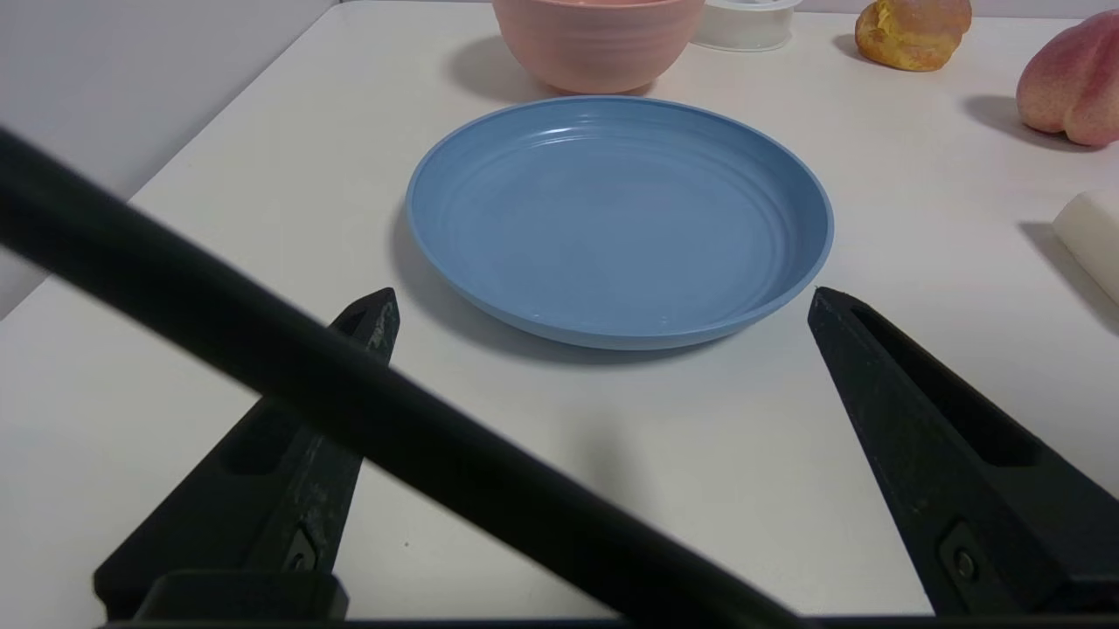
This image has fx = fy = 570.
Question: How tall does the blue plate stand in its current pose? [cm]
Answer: ~2.4 centimeters

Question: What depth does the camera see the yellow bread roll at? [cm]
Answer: ~42.7 centimeters

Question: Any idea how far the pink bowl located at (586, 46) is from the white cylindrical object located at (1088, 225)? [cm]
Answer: ~27.9 centimeters

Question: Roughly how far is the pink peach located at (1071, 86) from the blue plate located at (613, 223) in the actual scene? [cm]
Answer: ~30.2 centimeters

